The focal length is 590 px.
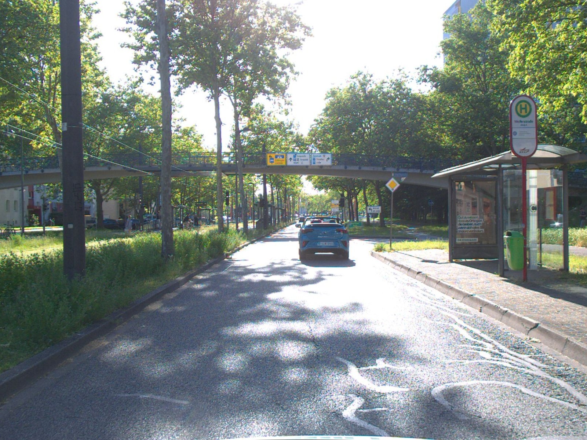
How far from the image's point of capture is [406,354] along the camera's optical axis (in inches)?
258

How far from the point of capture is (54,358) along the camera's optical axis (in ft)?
19.3

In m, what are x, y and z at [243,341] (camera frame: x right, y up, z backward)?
(-0.60, -1.40, -7.17)

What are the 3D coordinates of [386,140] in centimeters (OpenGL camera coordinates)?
(891, 727, -5663)

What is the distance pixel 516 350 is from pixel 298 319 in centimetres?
317

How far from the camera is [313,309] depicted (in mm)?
9710

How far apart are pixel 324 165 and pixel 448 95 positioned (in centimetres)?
1344

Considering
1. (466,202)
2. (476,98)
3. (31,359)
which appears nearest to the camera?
(31,359)

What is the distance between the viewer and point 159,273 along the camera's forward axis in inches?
528

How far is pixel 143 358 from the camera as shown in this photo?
251 inches

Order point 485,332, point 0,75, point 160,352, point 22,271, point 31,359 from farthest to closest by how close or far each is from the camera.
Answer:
1. point 0,75
2. point 22,271
3. point 485,332
4. point 160,352
5. point 31,359

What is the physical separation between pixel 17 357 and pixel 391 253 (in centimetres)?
1580

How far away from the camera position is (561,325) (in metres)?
7.33

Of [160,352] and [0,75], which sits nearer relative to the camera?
[160,352]

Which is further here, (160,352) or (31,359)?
(160,352)

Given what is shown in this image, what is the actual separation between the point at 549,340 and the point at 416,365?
7.25 ft

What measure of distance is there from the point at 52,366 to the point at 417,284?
30.2ft

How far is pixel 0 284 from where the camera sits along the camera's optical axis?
922 cm

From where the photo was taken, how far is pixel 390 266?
18.3 m

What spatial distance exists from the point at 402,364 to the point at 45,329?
390cm

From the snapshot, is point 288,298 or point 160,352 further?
point 288,298

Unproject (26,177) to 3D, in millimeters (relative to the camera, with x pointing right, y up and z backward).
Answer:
(-22739, 3456, -50738)

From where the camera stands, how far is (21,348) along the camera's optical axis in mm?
6259
